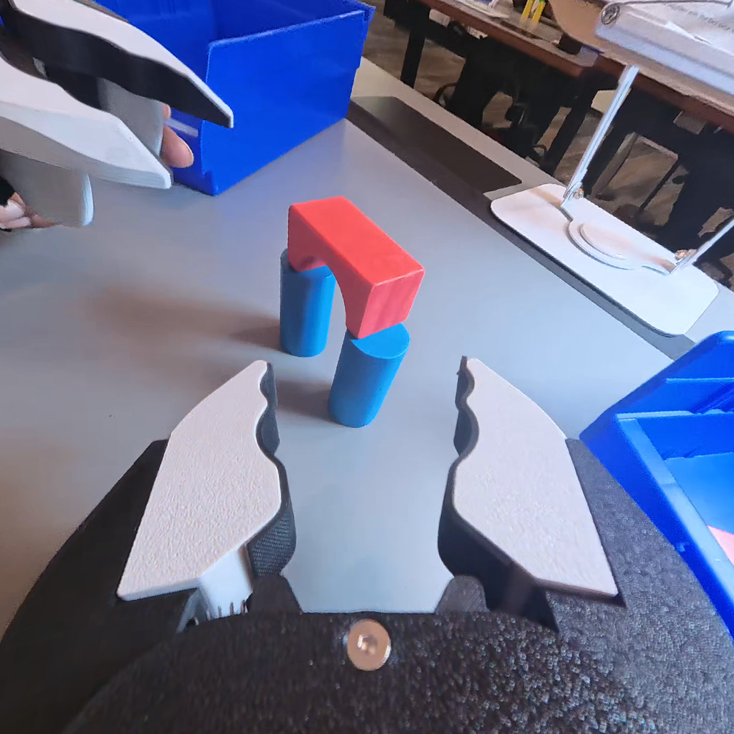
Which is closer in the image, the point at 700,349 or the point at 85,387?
the point at 700,349

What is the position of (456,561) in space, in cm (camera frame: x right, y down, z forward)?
(1.8, 3.9, 7.2)

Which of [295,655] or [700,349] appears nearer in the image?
[295,655]

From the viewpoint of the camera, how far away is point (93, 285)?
0.763 feet

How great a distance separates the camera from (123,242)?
262mm

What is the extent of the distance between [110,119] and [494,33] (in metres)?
1.847

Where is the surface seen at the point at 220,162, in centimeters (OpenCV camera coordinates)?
(-11.6, -16.1, 30.2)

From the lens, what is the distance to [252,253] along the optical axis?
0.929 feet

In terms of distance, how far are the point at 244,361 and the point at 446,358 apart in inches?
5.23

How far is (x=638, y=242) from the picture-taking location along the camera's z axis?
417 mm

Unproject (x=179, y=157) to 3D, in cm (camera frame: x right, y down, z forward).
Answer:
(-10.0, -11.0, 20.3)

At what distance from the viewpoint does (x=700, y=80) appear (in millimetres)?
272

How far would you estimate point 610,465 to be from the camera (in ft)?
0.602

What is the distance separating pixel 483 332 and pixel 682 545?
0.563 feet

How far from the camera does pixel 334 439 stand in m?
0.201

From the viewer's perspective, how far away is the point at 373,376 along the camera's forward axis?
0.172 metres

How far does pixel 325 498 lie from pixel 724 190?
199.5 cm

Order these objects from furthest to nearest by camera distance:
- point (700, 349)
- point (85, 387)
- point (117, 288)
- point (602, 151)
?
point (602, 151)
point (117, 288)
point (85, 387)
point (700, 349)

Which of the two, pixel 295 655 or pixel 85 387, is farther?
pixel 85 387

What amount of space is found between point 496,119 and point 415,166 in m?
2.912

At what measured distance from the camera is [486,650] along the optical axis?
0.154 ft

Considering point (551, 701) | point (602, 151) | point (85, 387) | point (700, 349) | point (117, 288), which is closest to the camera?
point (551, 701)

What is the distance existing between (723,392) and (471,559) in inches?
7.60
